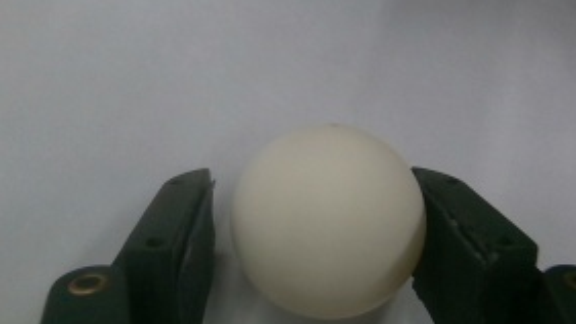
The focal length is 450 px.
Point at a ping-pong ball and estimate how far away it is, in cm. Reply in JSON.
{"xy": [328, 220], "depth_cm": 7.0}
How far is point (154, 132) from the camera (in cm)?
12.7
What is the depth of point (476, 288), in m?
0.068
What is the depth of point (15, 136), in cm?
12.1
